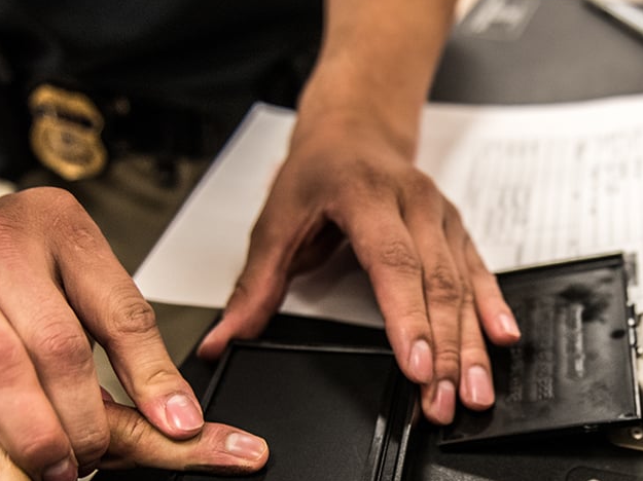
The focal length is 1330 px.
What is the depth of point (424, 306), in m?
0.571
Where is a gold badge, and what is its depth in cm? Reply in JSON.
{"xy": [67, 132], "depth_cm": 84.7}
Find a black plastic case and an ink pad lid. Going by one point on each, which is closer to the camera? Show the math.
Black plastic case: pixel (300, 479), depth ≈ 49.6 cm
Ink pad lid: pixel (560, 357), depth ≈ 54.9 cm
Compare the depths: 49.6 < 54.9
Closer to the camera: black plastic case
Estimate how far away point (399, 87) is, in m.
0.741
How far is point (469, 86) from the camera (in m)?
0.841
